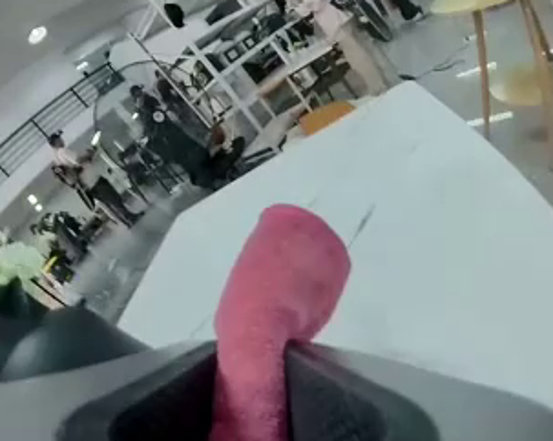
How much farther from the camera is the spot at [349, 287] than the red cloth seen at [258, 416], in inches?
7.3 inches.
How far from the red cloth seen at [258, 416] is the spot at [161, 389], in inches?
1.4 inches.
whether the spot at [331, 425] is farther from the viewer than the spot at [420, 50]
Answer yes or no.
No.
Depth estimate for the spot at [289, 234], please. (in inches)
4.6 inches.
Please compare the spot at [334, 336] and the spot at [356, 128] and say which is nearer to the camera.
The spot at [334, 336].
